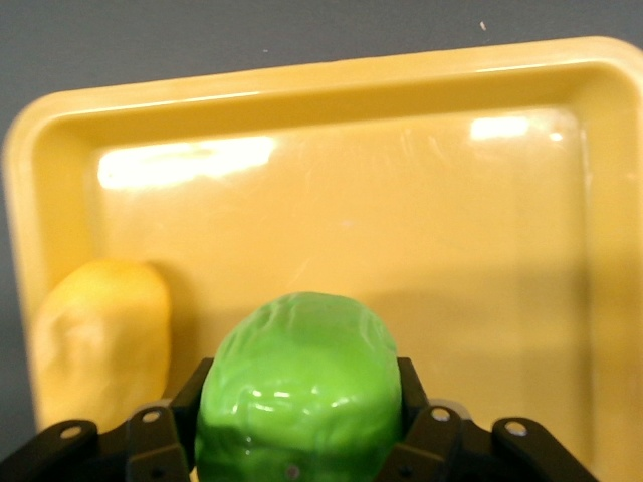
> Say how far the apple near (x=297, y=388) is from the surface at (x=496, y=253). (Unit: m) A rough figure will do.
About 0.15 m
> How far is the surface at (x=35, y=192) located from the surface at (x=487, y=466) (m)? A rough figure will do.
About 0.24 m
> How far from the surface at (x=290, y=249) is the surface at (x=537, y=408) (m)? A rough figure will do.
About 0.17 m
